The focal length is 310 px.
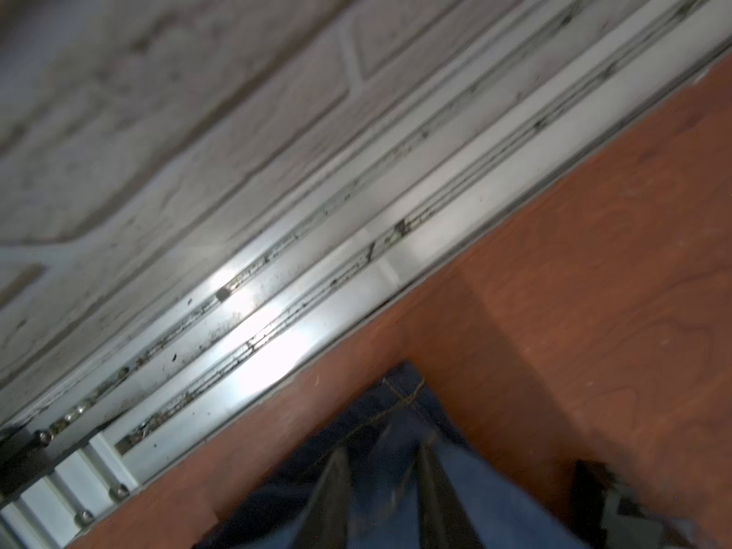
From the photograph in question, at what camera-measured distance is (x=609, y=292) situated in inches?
5.82

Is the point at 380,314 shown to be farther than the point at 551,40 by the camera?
No

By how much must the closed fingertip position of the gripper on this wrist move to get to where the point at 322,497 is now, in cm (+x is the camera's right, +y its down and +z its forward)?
(-1.5, -0.5, -2.1)

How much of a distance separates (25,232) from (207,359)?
11.7 centimetres

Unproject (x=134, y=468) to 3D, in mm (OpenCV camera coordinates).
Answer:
(-144, 114, 198)

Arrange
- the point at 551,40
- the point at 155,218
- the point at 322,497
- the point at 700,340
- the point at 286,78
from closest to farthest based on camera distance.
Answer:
the point at 322,497, the point at 286,78, the point at 155,218, the point at 700,340, the point at 551,40

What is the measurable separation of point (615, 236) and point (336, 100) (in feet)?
0.482

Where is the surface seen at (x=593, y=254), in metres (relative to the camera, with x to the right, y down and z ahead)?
(0.115, -0.009, 0.148)

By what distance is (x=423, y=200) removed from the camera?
0.583 feet

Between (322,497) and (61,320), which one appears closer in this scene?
(322,497)

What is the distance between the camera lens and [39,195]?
0.270 ft

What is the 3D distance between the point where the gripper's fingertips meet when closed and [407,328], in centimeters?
7.3

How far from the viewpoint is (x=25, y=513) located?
0.687ft

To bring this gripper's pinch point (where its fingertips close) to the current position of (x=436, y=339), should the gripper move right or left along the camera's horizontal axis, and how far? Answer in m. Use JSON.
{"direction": "right", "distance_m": 0.032}

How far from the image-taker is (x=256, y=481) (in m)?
0.169

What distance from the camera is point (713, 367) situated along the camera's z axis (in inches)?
5.68

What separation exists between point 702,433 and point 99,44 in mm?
267

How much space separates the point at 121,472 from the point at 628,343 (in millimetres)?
303

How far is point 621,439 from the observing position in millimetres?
150

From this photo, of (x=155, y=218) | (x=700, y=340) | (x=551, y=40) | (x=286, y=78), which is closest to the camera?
(x=286, y=78)

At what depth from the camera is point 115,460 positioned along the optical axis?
0.654 feet

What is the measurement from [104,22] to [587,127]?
0.197 m

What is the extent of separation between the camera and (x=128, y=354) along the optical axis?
0.736 ft

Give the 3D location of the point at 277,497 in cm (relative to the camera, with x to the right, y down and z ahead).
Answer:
(-4.6, 11.0, 16.2)

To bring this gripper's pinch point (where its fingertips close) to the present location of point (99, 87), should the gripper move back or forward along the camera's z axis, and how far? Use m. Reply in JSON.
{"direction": "back", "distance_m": 0.023}

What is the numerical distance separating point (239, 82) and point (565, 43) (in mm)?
202

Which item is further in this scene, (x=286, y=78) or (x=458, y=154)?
(x=458, y=154)
